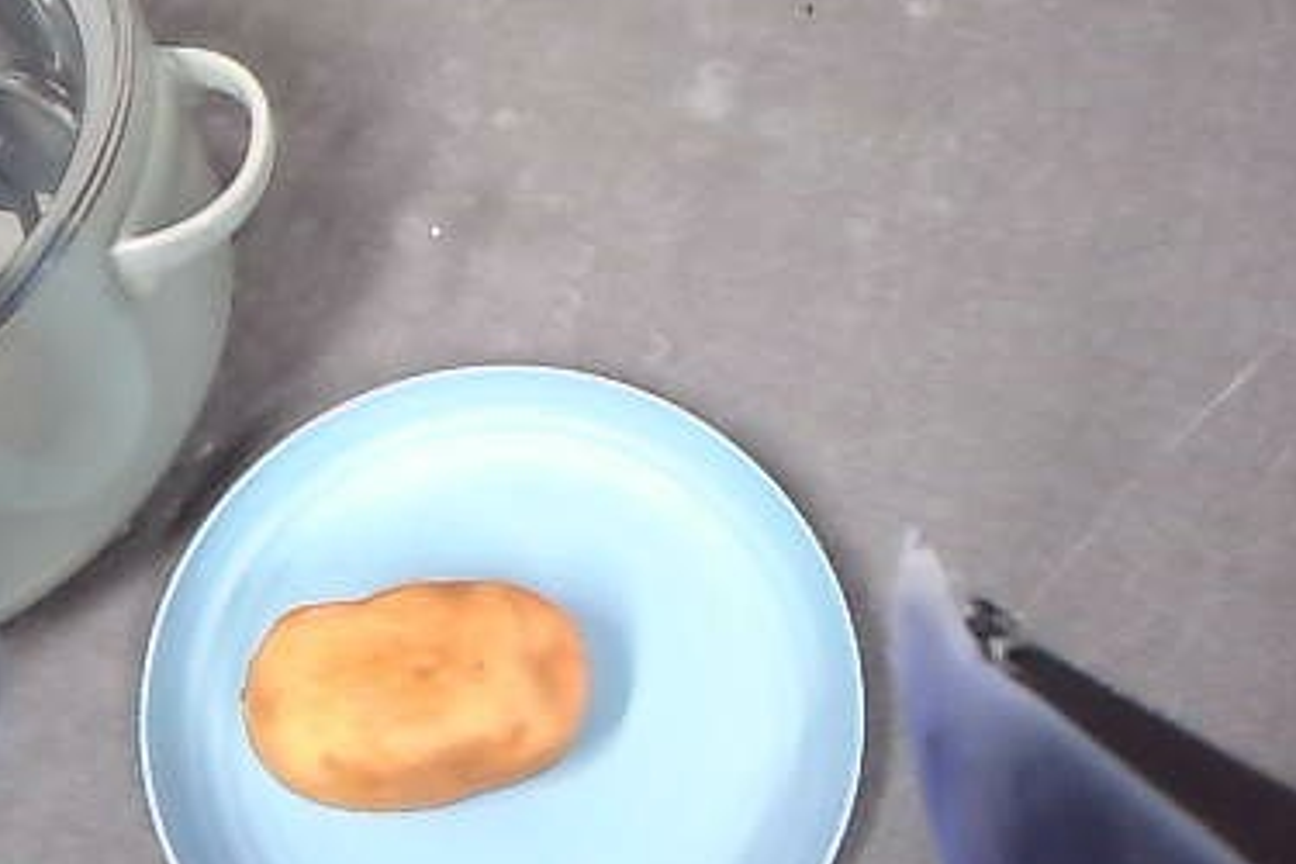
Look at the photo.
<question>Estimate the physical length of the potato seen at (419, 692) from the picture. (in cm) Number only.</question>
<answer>9.2</answer>
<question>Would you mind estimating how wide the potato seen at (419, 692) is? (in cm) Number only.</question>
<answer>5.8</answer>
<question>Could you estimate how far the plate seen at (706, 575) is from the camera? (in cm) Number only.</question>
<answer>46.2</answer>
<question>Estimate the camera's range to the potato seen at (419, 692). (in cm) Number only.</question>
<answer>39.9</answer>
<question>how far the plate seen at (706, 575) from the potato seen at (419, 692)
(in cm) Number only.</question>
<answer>10.7</answer>
